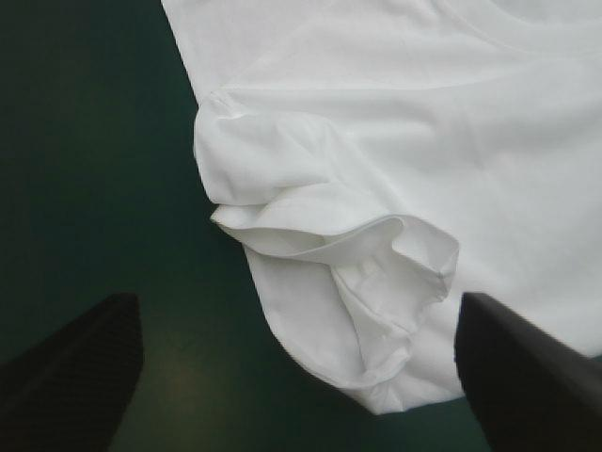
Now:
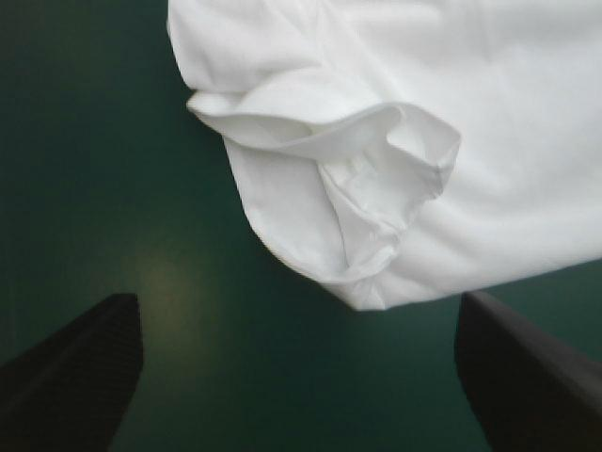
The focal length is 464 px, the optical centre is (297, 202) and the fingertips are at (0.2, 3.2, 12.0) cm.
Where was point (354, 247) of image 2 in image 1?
[369, 349]
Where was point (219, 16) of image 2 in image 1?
[239, 141]
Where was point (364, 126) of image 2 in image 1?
[371, 234]
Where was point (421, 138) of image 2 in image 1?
[424, 245]
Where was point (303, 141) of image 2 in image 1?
[317, 250]
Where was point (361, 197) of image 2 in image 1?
[373, 299]
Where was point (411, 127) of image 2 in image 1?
[413, 235]
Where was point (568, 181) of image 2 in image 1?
[565, 278]
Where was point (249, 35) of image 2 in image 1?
[265, 157]
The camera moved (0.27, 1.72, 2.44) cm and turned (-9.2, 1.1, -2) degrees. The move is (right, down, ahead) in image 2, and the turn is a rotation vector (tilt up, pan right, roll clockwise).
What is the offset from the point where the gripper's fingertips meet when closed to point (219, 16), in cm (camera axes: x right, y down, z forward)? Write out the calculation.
Same point in image 1: (239, 141)
Lens distortion: small
Corrected for the turn = (239, 141) rotated by (9.2, -1.1, 2) degrees = (231, 60)
Shift in y = 60 - 16 = 44 px
Pixels from centre = 60 - 202 = -142 px
Depth = (focal length * move down - pixels from centre * move ahead) / shift = (464 * 1.72 - (-142) * 2.44) / 44 = (798.08 - (-346.48)) / 44 = 1144.56 / 44 = 26.0 cm
Right of the camera = (x - centre x) * depth / focal length = (219 - 297) * 26.0 / 464 = -4.4 cm
Down from the camera = (y - centre y) * depth / focal length = (16 - 202) * 26.0 / 464 = -10.4 cm
From the fingertips = (right, down, depth) - fingertips = (-4.4, -10.4, 26.0) - (0.2, 3.2, 12.0) = (-4.6, -13.6, 14.0) cm
Would the fingertips close on that exact spot? no
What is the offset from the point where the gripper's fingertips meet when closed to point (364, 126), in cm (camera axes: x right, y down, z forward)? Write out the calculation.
Same point in image 1: (371, 234)
Lens distortion: small
Corrected for the turn = (371, 234) rotated by (9.2, -1.1, 2) degrees = (362, 162)
Shift in y = 162 - 126 = 36 px
Pixels from centre = 162 - 202 = -40 px
Depth = (focal length * move down - pixels from centre * move ahead) / shift = (464 * 1.72 - (-40) * 2.44) / 36 = (798.08 - (-97.6)) / 36 = 895.68 / 36 = 24.9 cm
Right of the camera = (x - centre x) * depth / focal length = (364 - 297) * 24.9 / 464 = 3.6 cm
Down from the camera = (y - centre y) * depth / focal length = (126 - 202) * 24.9 / 464 = -4.1 cm
From the fingertips = (right, down, depth) - fingertips = (3.6, -4.1, 24.9) - (0.2, 3.2, 12.0) = (3.4, -7.3, 12.9) cm
Would the fingertips close on that exact spot? no
